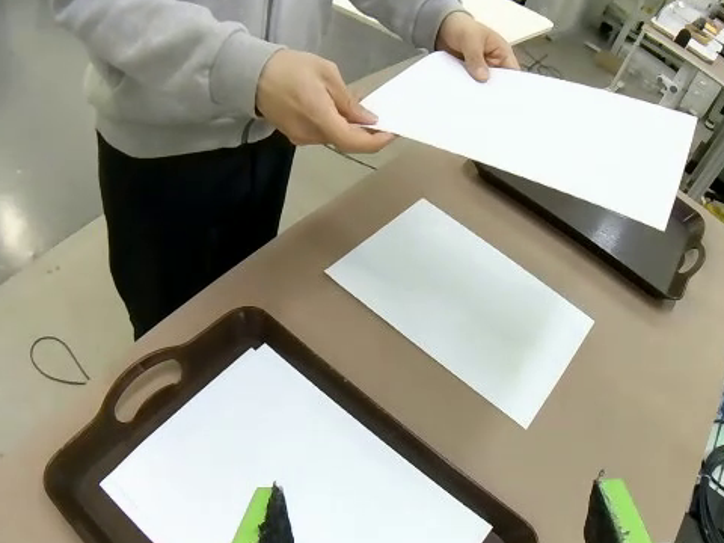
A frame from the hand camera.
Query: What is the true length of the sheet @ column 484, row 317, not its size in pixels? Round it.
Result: approx. 12 inches
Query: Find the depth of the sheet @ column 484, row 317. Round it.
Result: approx. 26 inches
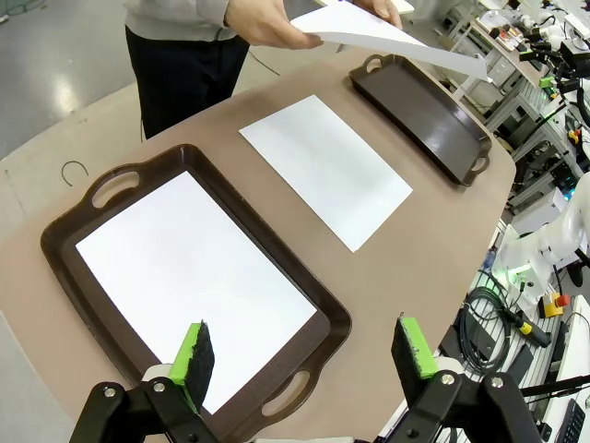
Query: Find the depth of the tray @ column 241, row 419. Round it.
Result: approx. 15 inches
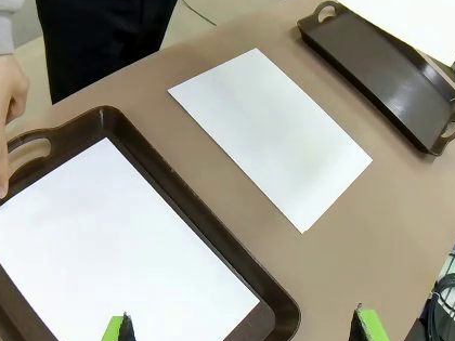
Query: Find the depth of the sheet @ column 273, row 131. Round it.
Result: approx. 24 inches
